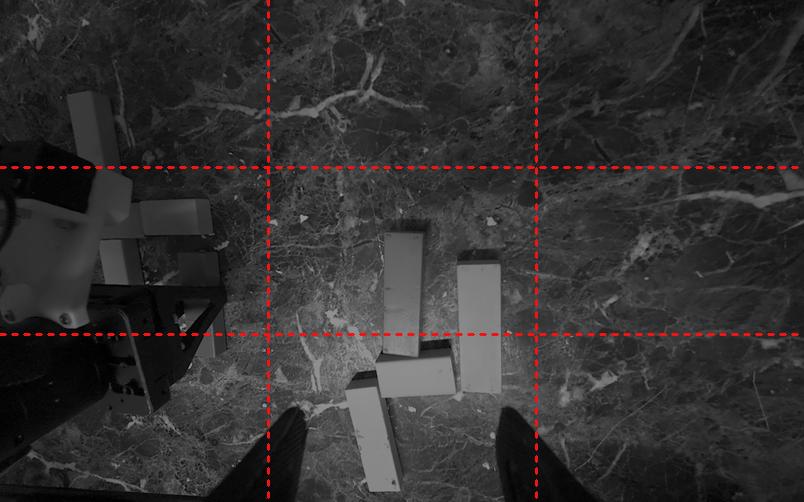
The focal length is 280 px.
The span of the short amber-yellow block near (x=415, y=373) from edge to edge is 2.9 centimeters.
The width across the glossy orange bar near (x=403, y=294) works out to 3.0 centimeters.
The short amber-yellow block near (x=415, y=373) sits 21.7 centimeters from the camera.
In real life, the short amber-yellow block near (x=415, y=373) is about 6.0 centimeters long.
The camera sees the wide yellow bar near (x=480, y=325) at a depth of 20.1 centimeters.
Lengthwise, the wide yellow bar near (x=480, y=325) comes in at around 9.2 centimeters.
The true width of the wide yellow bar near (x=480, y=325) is 3.0 centimeters.
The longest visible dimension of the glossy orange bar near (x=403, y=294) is 8.9 centimeters.
